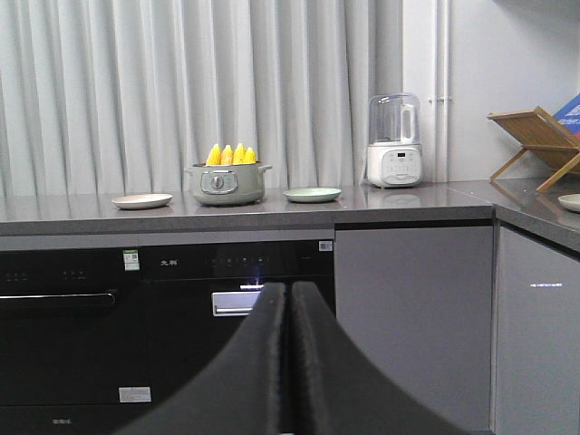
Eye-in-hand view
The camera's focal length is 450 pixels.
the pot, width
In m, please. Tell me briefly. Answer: For the pot, the width is 0.12 m.
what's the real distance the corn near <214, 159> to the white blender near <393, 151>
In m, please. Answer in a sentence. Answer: The 3D distance between the corn near <214, 159> and the white blender near <393, 151> comes to 0.67 m.
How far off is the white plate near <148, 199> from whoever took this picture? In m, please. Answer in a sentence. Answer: From the look of it, the white plate near <148, 199> is 1.61 m from the camera.
